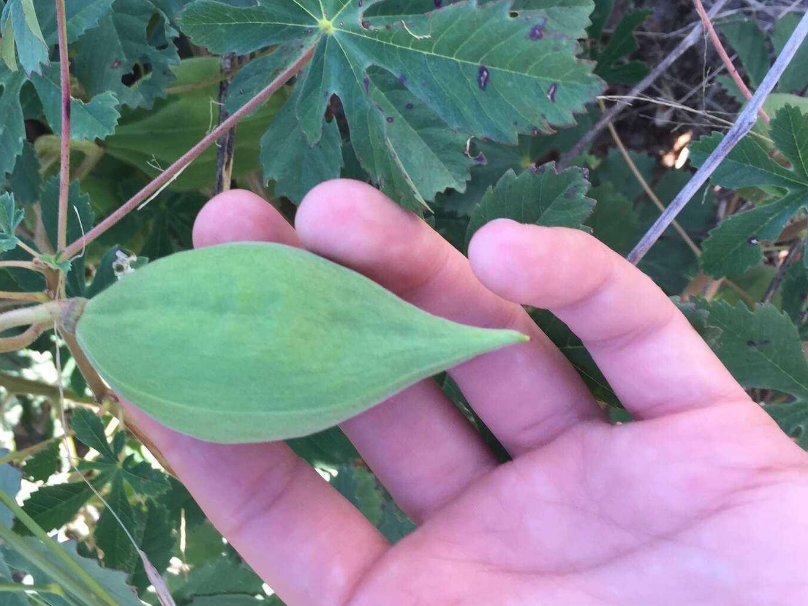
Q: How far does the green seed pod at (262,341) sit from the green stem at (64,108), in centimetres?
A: The distance is about 7 cm.
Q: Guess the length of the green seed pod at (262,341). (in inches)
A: Somewhere around 3 in.
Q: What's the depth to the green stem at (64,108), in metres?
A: About 0.26 m.
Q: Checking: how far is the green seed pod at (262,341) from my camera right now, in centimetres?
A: 23 cm, roughly.
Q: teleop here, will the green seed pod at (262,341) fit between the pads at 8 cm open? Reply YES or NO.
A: YES
